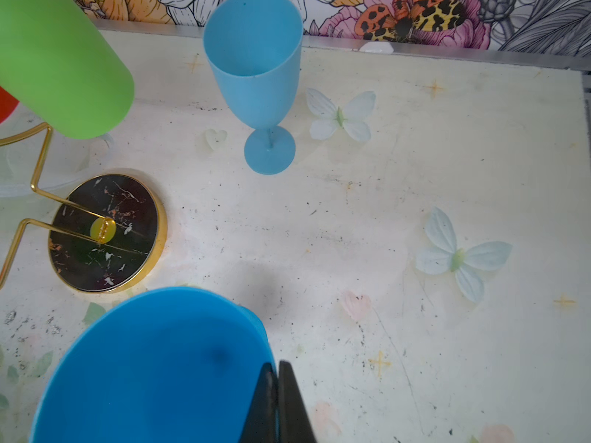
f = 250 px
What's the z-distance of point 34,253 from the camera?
As far as I can tell, point 34,253 is 12.7 inches from the camera.
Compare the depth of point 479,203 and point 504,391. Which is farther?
Depth comparison of point 479,203 and point 504,391: the farther is point 479,203.
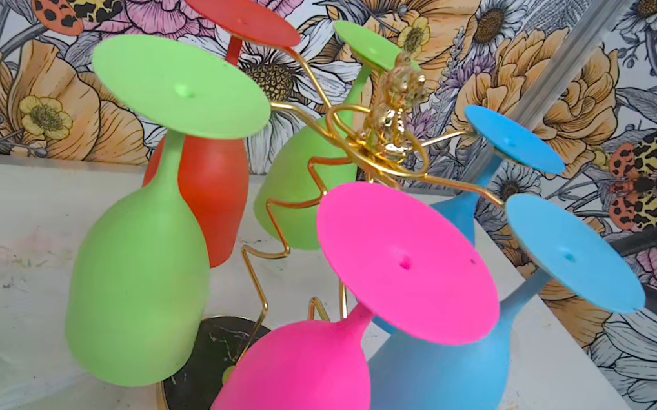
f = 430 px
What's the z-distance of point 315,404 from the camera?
As far as I can tell, point 315,404 is 7.5 inches from the camera.
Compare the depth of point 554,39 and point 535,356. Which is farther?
Depth comparison of point 554,39 and point 535,356: the farther is point 554,39.
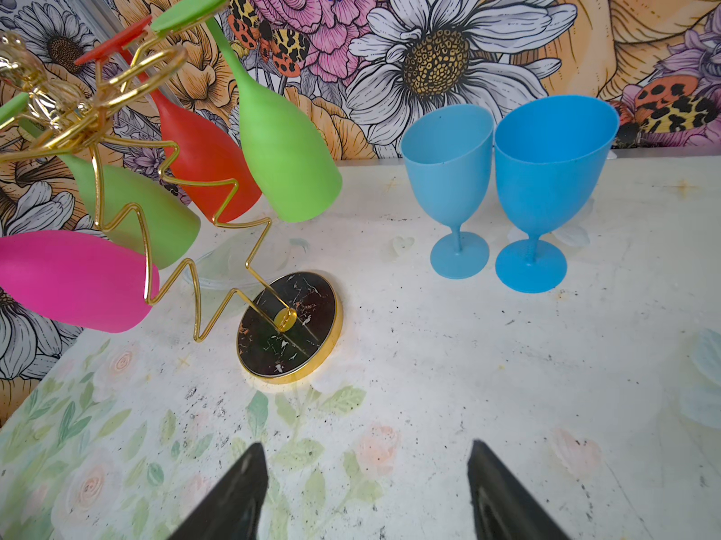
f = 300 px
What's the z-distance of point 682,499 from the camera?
As far as I can tell, point 682,499 is 8.3 inches from the camera.
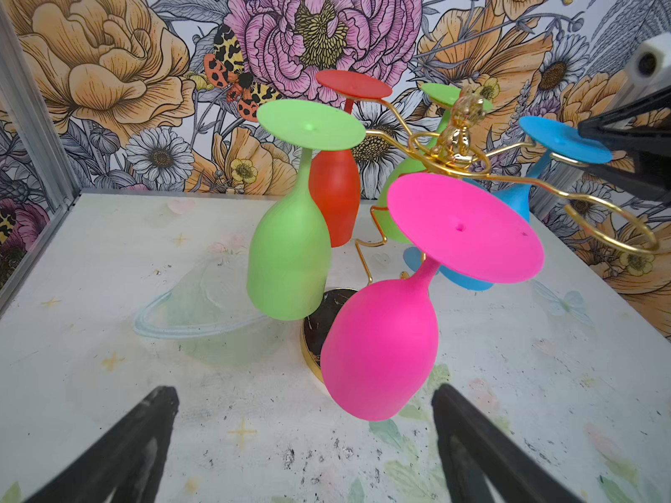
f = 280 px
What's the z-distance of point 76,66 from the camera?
As far as I can tell, point 76,66 is 16.2 inches from the camera.
